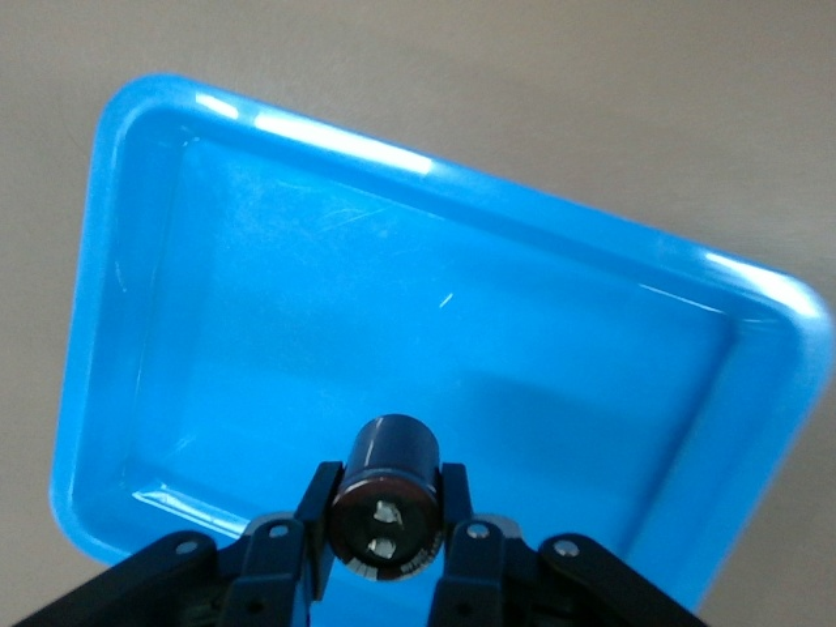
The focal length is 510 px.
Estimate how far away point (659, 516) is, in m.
0.25
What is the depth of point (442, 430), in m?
0.27
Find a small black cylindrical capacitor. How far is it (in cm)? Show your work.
Position in the image: (384, 525)
Edges: (336, 497), (438, 497)
Size in the image = 438 − 336 = 102 px
Physical size ≈ 2.6 cm
Distance from the camera = focal length × physical size ÷ size in the image = 510 × 2.6 ÷ 102 = 13.0 cm
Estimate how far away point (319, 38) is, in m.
0.23
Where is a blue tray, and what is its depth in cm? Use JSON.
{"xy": [294, 277], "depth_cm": 25.8}
